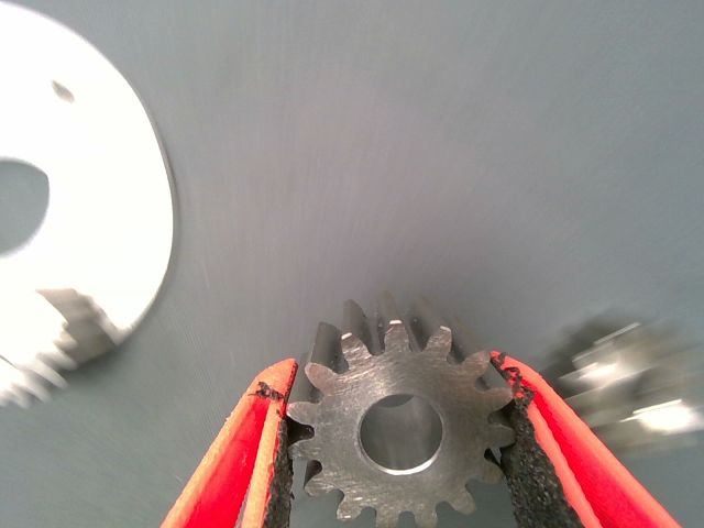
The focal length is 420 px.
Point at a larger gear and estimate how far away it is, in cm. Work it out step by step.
Position in the image: (404, 431)
Edge pixels: (288, 413), (499, 408)
Size in the image = √((499 − 288)² + (413 − 408)²) = 211 px
Real size ≈ 3.8 cm
Depth = focal length × real size / size in the image = 420 × 3.8 / 211 = 7.6 cm
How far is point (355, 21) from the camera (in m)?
0.176
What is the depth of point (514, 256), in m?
0.186
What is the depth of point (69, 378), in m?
0.181
